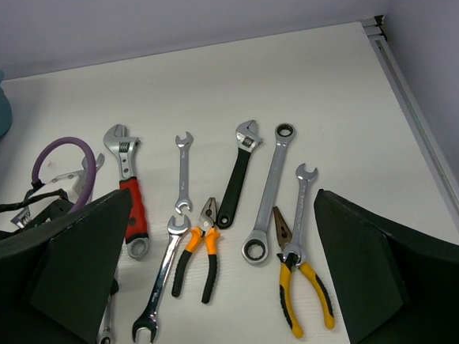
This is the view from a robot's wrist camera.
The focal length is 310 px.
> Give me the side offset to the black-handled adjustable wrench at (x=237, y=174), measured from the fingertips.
Estimate: 0.025 meters to the right.
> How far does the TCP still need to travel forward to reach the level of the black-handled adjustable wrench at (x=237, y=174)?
Around 0.206 meters forward.
